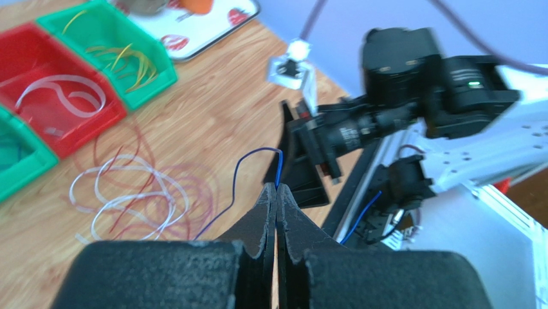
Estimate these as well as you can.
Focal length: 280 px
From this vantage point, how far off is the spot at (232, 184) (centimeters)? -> around 50.3 centimeters
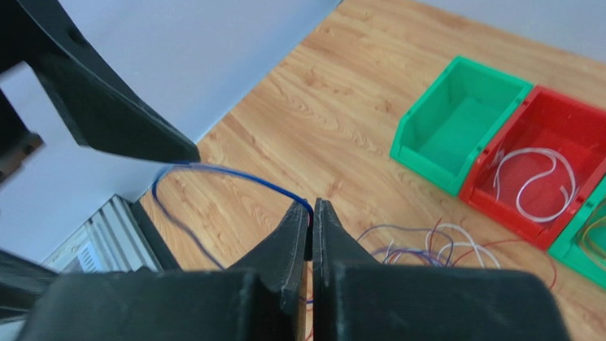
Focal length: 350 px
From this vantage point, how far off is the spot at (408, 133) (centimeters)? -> around 53.2 centimeters
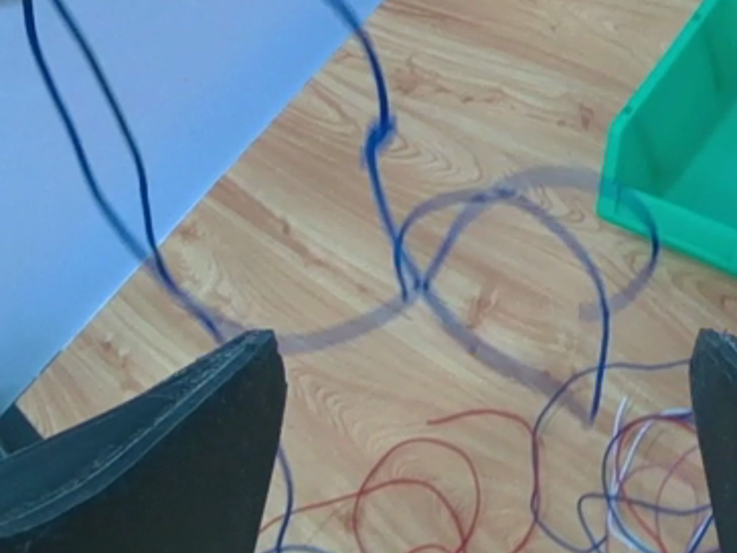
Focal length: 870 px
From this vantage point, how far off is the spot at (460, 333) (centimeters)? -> around 62.7 centimeters
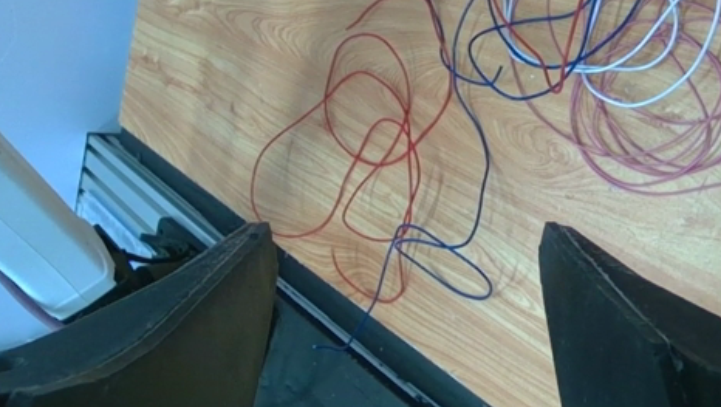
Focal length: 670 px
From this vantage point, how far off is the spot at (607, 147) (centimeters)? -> around 35.5 centimeters
